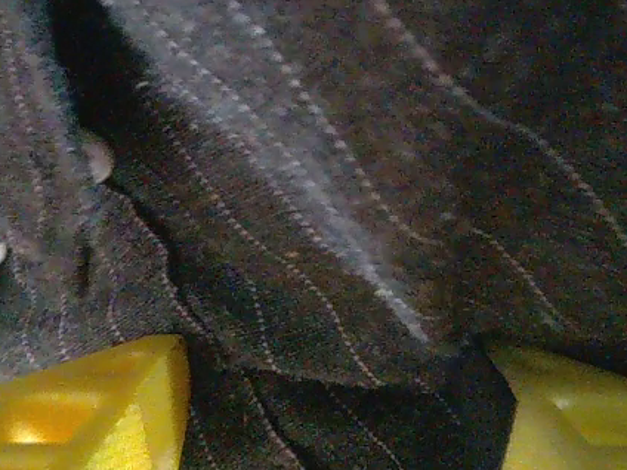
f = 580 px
- How far must the end effector travel sideways and vertically to aim directly at the cloth at (431, 76)? Roughly is fine.
- About 0.01 metres right and 0.05 metres up.
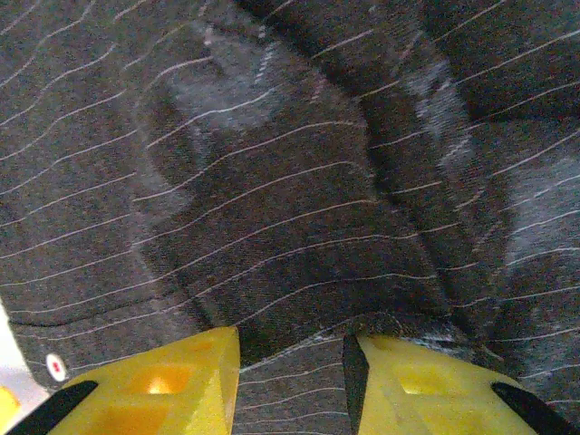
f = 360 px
- How far must the end effector travel sideways and vertically to aim directly at the cloth at (304, 172)? Roughly is fine.
- About 0.00 metres right and 0.04 metres up.
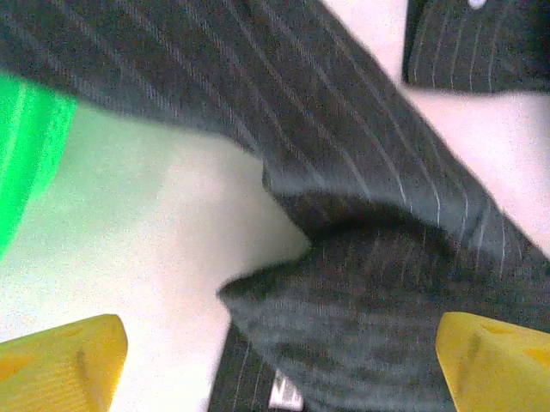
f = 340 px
- How far must the end effector travel sideways and vertically to aim directly at the green basket at (37, 115)? Roughly is fine.
- About 0.07 metres left and 0.05 metres up.
